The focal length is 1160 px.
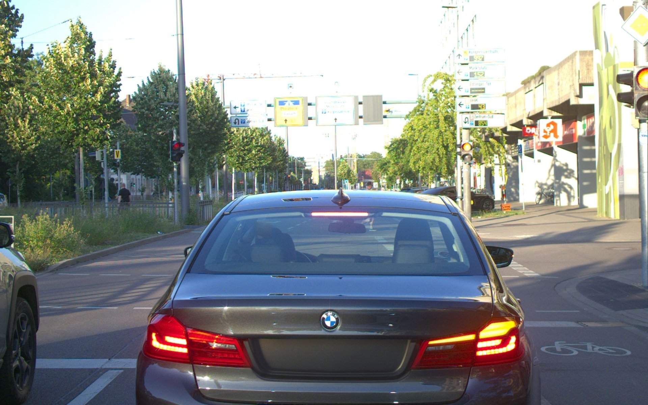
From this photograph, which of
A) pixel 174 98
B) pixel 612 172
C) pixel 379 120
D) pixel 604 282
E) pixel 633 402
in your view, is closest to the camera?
pixel 633 402

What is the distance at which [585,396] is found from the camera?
8.52 metres

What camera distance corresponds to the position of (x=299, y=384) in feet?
15.0

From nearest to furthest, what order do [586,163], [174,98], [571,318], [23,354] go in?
[23,354] → [571,318] → [174,98] → [586,163]

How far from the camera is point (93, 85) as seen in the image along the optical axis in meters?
34.3

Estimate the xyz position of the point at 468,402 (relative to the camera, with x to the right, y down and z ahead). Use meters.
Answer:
(0.58, 0.80, 4.57)

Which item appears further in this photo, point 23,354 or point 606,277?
point 606,277

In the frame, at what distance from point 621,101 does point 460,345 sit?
4040cm

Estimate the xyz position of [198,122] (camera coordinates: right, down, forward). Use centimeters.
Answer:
(-551, -337, 5182)

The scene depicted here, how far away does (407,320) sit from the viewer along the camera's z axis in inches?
179

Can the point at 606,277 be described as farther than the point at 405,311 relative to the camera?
Yes

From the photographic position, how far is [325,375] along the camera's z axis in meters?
4.58

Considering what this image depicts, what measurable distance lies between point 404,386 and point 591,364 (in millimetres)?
5861

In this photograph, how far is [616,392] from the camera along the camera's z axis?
340 inches

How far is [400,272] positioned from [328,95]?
2763 inches

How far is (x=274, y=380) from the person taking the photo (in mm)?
4562

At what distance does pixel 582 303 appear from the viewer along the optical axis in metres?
15.1

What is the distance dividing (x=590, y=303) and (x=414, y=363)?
10952mm

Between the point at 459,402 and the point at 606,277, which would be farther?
the point at 606,277

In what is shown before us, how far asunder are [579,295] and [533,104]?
159 ft

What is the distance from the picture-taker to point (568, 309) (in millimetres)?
14240

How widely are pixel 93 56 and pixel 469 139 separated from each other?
1689 centimetres

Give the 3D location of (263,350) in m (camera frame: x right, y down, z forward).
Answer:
(-0.24, 0.62, 4.70)
